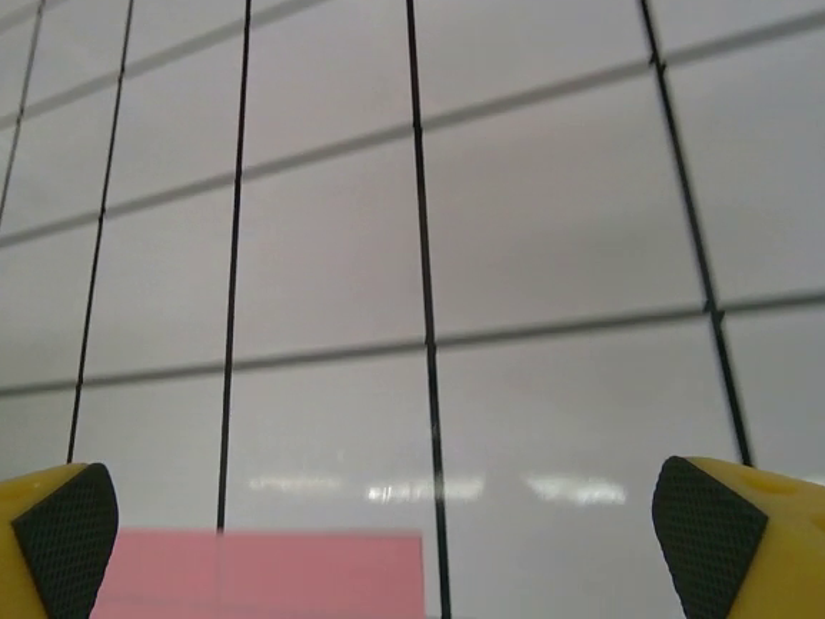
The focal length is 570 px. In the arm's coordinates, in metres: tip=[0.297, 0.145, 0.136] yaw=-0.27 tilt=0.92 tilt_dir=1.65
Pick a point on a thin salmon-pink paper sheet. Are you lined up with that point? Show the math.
Thin salmon-pink paper sheet: pixel (179, 575)
Where the gripper would land if lowered vertically: (529, 497)
Offset right in the image ≈ -0.155 m
Offset up in the image ≈ -0.029 m
Image right, in the arm's axes = (cos(yaw), sin(yaw)) = (cos(-0.27), sin(-0.27)) = (0.964, -0.267)
Image up, in the arm's axes = (-sin(yaw), cos(yaw)) = (0.267, 0.964)
Move = offset right × image right + offset up × image up = -0.155 × (0.964, -0.267) + (-0.029) × (0.267, 0.964) = (-0.157, 0.013) m
New position = tip + move = (0.297, 0.145) + (-0.157, 0.013) = (0.140, 0.158) m
Distance to move = √((-0.157)² + 0.013²) = 0.158 m
Lined up (within 0.02 m)? 0.158 ≥ 0.02, so no
